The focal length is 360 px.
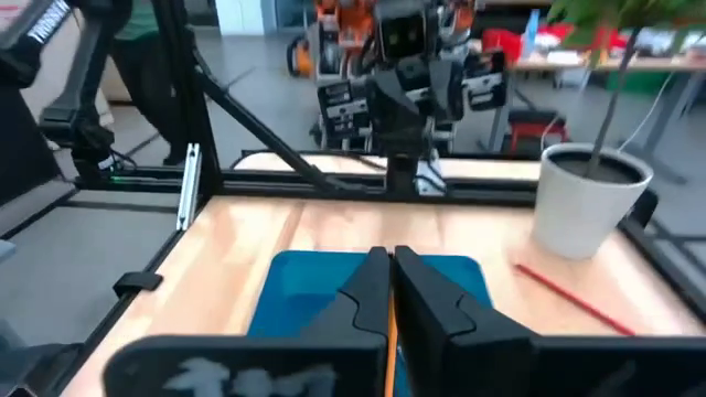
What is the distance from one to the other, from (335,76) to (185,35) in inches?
69.31

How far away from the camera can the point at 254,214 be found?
627 millimetres

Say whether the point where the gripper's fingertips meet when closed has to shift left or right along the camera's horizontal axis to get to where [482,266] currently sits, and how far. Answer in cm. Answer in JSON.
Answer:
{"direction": "right", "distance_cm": 17.5}

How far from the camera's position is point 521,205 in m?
0.640

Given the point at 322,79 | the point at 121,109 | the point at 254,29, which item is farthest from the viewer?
the point at 254,29

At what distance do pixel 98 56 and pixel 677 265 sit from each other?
38.85 inches

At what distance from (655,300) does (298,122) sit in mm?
2838

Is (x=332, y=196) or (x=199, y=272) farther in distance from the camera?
(x=332, y=196)

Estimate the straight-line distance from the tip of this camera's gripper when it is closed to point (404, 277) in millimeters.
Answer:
25

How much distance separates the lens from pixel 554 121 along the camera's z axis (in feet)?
8.698

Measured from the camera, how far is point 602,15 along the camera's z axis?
406 mm

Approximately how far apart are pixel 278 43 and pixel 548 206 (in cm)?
529.0

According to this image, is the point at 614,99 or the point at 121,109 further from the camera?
the point at 121,109

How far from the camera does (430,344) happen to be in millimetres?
67

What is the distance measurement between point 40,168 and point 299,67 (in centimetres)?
270.8

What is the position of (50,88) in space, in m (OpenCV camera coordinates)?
(-2.172, -0.793, 2.515)

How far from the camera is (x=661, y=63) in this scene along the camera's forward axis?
2009mm

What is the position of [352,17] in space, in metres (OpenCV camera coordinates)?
(-0.013, -1.058, 2.053)

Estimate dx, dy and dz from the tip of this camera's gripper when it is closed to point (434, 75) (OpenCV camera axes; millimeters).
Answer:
(59, -128, 204)

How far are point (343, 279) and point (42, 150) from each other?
9.242ft

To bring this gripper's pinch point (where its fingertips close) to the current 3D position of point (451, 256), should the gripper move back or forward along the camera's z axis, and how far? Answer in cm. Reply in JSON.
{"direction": "forward", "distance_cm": 33.0}

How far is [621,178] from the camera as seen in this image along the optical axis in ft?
1.582

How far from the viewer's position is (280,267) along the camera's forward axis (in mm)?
445

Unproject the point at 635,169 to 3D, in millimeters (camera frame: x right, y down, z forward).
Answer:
(381, -41, 477)

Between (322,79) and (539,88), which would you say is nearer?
(322,79)

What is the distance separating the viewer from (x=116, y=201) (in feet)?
7.238

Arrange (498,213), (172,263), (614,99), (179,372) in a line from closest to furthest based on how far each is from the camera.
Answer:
(179,372) → (614,99) → (172,263) → (498,213)
